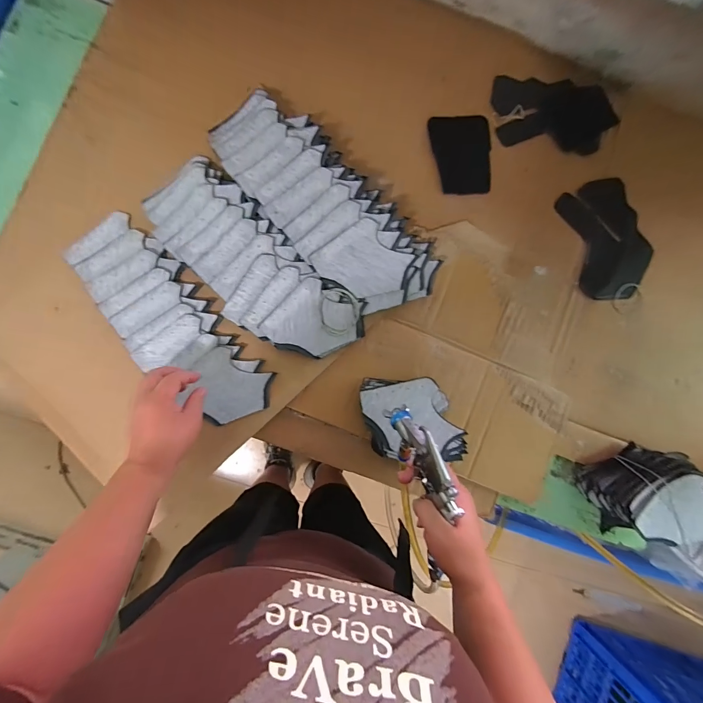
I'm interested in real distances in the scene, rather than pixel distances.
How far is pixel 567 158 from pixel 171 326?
2.176 ft

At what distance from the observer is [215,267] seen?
46.1cm

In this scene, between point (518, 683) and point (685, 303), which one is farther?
point (685, 303)

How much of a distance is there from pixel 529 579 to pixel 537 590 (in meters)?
0.047

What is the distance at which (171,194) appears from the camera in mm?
475

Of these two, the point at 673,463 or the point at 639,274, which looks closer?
the point at 673,463

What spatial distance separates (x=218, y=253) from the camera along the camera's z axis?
463mm

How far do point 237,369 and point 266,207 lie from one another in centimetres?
22.9

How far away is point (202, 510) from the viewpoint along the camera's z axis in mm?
837

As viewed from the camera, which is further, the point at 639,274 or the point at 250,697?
the point at 639,274

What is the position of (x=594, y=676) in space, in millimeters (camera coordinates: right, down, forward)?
(815, 1096, 1198)

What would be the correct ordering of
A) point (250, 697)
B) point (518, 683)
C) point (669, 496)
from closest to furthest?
point (250, 697) → point (518, 683) → point (669, 496)

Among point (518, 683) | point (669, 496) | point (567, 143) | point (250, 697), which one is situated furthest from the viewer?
point (567, 143)

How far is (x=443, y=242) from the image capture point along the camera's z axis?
51.8cm

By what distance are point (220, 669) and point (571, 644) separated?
1683 millimetres

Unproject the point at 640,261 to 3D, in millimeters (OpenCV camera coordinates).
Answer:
(460, -146, 559)

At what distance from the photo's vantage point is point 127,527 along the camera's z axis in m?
0.343

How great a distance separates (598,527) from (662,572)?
42.7 cm

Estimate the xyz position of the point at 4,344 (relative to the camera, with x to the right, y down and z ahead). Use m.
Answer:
(-0.478, -0.011, 0.457)

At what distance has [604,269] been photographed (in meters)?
0.556

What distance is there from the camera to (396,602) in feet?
0.864

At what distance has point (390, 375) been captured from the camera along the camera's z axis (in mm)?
510

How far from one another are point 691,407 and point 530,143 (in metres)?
0.498
